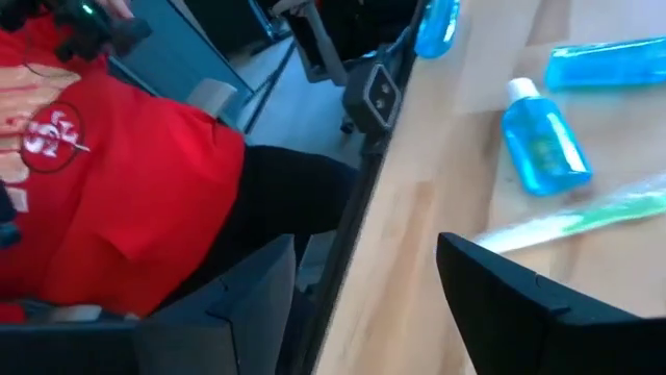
| distance from camera to the red shirt near (116, 177) | 39.6 centimeters |
| distance from camera to the point at (536, 196) | 21.9 centimeters |
| distance from camera to the point at (440, 274) | 10.2 centimeters |
